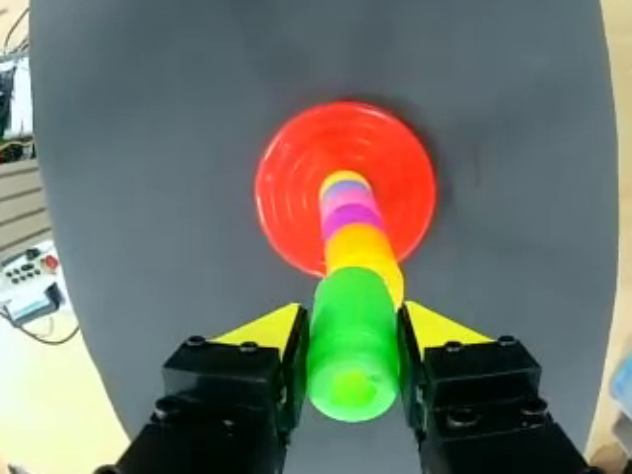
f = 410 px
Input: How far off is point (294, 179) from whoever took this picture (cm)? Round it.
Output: 37 cm.
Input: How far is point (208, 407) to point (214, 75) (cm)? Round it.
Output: 36 cm.
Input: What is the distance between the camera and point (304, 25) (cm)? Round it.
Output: 35 cm.
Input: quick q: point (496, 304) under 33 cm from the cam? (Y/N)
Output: N.
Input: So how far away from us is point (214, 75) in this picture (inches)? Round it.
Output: 15 in.
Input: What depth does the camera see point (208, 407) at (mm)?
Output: 81 mm.
